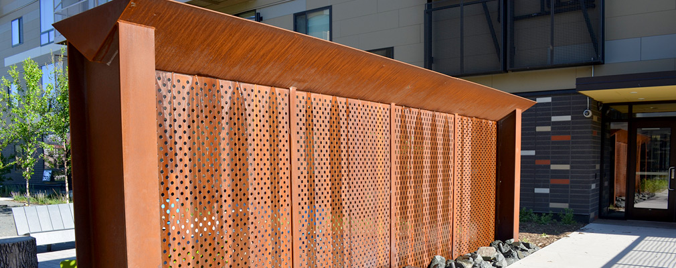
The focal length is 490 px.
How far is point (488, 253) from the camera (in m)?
8.258
